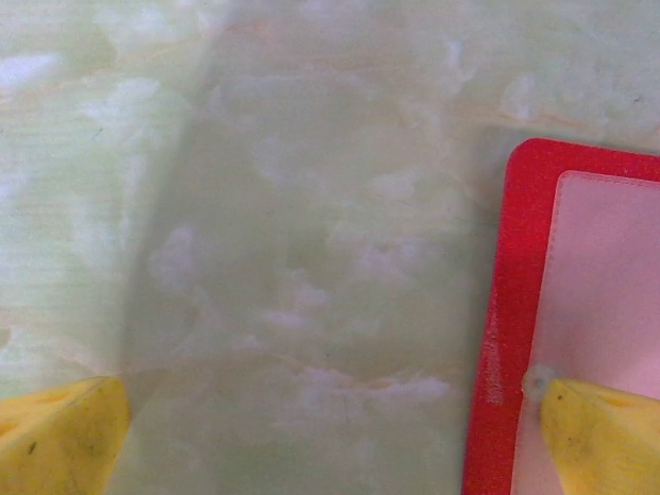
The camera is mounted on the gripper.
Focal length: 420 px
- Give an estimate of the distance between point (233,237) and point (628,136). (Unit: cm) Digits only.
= 10.1
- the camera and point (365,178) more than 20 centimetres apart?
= no
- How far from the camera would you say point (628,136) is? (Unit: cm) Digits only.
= 10.3
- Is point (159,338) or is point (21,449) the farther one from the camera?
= point (159,338)
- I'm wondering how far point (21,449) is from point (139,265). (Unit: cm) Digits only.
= 4.3
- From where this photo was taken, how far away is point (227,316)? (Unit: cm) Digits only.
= 9.8
